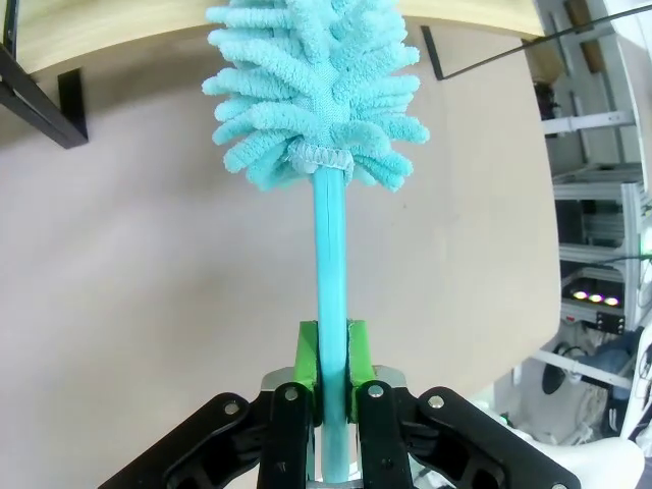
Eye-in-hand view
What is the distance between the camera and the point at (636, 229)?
103.3 centimetres

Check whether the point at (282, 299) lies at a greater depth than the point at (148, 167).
Yes

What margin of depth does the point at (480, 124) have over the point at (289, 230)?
8.5 centimetres

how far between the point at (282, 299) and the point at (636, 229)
137.7 centimetres

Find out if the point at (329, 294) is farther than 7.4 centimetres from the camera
Yes

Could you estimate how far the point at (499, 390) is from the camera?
187.1 centimetres

